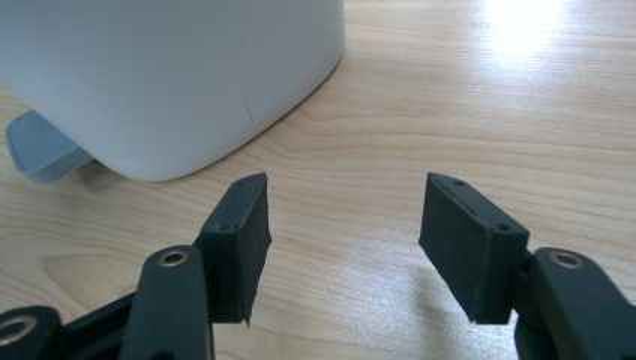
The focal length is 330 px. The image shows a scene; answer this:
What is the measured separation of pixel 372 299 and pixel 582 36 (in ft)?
0.64

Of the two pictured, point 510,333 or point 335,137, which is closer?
point 510,333

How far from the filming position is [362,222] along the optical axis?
0.477 ft

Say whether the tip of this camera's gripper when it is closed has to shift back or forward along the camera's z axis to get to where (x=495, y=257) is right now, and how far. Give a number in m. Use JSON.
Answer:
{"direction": "back", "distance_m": 0.043}

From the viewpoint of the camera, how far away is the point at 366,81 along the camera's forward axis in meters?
0.20

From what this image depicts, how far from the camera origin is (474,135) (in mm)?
162

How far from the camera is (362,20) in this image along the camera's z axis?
24.5cm

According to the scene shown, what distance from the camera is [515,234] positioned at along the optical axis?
2.65 inches

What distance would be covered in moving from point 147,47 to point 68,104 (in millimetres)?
43

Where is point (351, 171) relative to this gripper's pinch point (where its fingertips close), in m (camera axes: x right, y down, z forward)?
(0.008, -0.010, 0.051)

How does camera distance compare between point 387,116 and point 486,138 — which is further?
point 387,116

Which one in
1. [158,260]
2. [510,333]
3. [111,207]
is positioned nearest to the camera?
[158,260]

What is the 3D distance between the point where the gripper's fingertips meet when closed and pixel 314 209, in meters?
0.04

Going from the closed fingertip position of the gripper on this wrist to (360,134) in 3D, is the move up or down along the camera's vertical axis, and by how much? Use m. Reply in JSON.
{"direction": "up", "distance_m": 0.031}

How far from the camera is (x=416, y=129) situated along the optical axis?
171 mm

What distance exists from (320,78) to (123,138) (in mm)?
113

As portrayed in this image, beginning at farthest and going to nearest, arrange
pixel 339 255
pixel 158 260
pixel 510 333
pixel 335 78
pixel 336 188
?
1. pixel 335 78
2. pixel 336 188
3. pixel 339 255
4. pixel 510 333
5. pixel 158 260

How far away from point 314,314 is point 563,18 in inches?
9.02

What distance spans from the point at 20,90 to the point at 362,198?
15.0cm

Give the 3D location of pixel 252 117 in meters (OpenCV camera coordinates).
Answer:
(-0.035, -0.033, 0.176)

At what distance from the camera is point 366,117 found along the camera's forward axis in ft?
0.60

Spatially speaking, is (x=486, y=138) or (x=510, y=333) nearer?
(x=510, y=333)

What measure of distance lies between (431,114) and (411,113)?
0.01m

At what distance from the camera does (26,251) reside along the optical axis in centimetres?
17.2

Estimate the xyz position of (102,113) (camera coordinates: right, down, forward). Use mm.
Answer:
(-91, -28, 137)

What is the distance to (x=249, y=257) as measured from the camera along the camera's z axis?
3.05 inches

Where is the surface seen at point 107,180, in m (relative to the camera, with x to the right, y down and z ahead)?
(-0.125, 0.001, 0.193)
